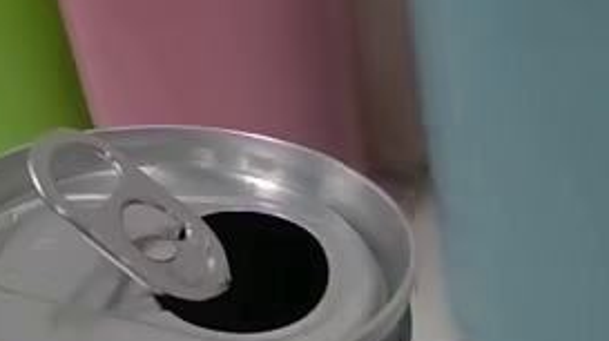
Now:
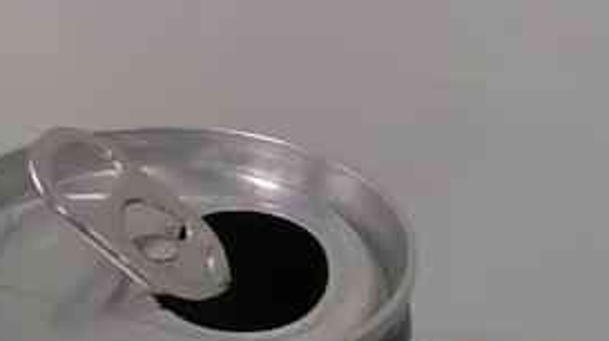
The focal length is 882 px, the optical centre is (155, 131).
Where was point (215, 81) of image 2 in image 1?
out of view
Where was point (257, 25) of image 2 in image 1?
out of view
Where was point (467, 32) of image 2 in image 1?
out of view
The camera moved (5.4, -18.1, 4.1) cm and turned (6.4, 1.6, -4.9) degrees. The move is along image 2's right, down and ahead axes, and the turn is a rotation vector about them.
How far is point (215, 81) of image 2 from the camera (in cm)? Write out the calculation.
Same point in image 1: out of view, so can't triangulate
Depth ≈ 43.5 cm
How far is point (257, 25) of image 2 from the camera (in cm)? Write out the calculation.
Same point in image 1: out of view, so can't triangulate
Depth ≈ 41.0 cm
